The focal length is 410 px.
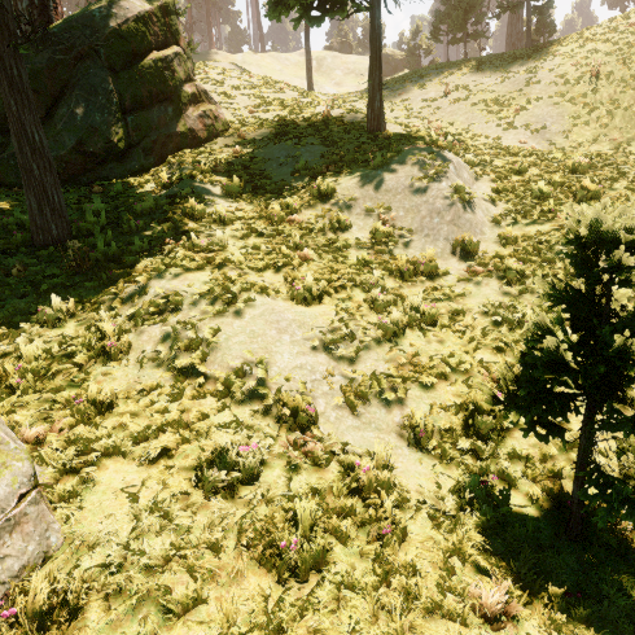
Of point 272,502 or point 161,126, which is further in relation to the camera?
point 161,126

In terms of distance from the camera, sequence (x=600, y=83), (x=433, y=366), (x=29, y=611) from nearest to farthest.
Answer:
1. (x=29, y=611)
2. (x=433, y=366)
3. (x=600, y=83)

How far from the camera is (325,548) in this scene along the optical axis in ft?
11.9

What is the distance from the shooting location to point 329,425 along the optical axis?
18.2 ft

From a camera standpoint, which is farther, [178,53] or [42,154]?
[178,53]

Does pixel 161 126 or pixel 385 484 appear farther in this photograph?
pixel 161 126

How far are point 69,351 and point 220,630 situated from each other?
472 cm

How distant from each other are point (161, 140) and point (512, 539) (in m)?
15.7

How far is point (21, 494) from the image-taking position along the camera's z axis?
3538mm

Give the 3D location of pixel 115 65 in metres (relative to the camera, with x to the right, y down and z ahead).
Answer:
(-6.48, -8.17, 13.41)

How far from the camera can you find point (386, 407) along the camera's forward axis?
20.0ft

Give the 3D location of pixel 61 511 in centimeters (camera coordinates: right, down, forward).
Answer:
(-225, 170, 389)

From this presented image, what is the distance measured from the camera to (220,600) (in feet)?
10.9

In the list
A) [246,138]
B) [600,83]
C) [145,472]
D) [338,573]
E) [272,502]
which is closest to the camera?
[338,573]

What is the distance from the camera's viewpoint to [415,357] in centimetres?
681

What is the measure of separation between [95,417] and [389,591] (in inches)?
149

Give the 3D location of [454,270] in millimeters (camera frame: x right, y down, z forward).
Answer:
(3106, -1079, 9159)

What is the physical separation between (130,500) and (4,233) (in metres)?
8.91

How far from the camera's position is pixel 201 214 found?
10289 millimetres

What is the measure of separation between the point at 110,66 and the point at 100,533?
14614 mm

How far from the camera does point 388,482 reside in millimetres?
4476

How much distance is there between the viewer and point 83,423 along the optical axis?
5.09m

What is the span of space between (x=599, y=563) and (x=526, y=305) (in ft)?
15.4
